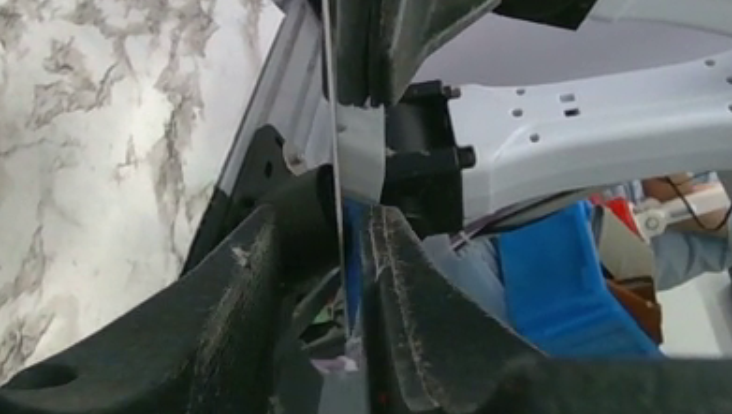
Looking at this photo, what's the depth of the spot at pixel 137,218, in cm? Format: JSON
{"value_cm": 43.6}
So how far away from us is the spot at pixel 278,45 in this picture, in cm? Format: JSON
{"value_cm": 66.3}
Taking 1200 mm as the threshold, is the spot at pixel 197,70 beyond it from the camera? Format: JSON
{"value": false}
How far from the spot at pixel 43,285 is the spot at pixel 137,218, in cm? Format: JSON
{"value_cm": 8.1}
